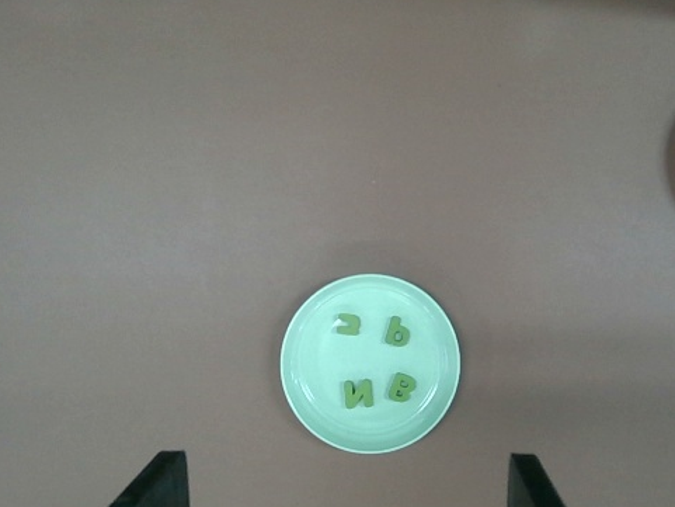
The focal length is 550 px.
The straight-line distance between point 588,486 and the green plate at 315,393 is 342 mm.
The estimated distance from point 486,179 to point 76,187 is 472 mm.
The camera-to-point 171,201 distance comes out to 643 mm.
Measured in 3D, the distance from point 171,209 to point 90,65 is 191 mm.
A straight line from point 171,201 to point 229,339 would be 171 mm long.
